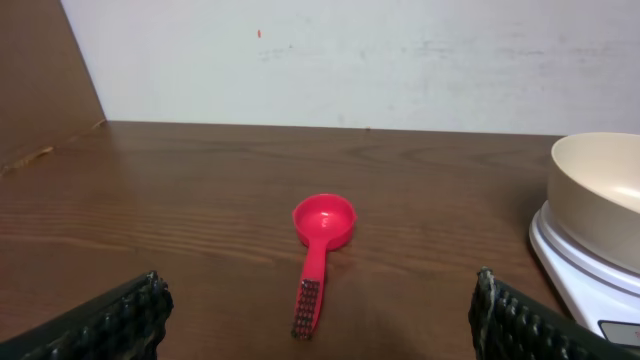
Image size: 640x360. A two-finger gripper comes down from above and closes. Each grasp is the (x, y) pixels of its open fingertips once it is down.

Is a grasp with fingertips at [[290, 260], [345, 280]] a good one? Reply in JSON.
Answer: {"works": true}

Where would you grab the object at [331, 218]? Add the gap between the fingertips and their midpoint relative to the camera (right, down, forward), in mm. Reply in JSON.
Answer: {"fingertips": [[294, 265], [339, 262]], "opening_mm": 43, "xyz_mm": [-5, 81, 316]}

